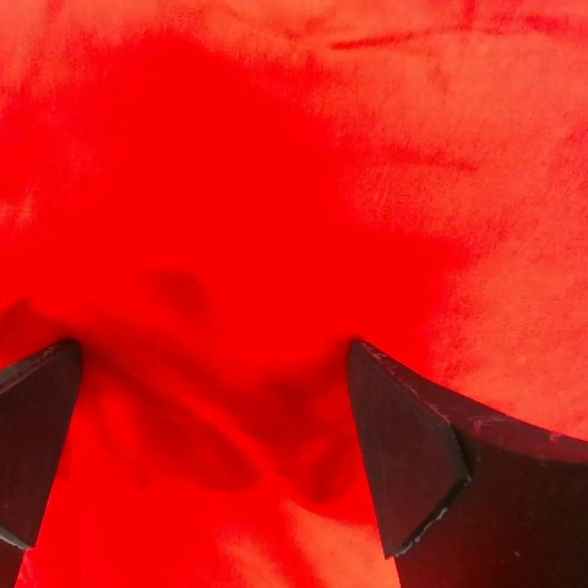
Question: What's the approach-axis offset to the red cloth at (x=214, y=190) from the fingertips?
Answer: Approximately 0.024 meters.

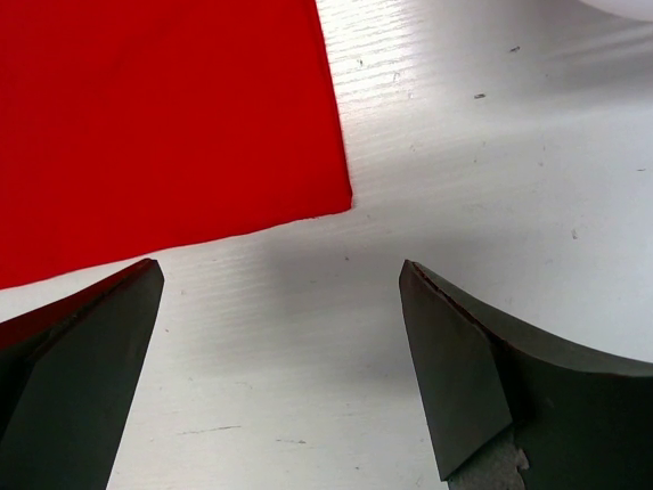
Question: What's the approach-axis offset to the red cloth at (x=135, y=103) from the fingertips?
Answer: Approximately 0.092 meters.

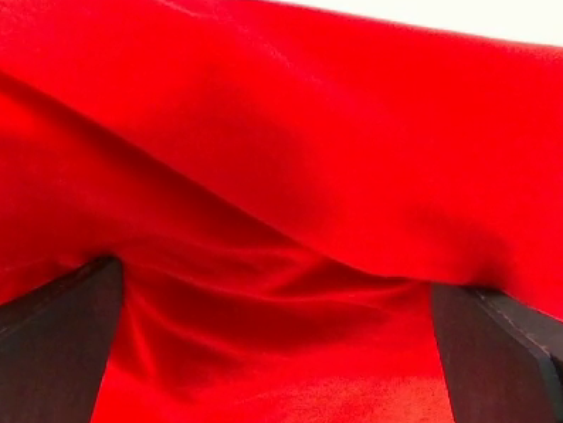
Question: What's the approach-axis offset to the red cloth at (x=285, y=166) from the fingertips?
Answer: Approximately 0.006 meters.

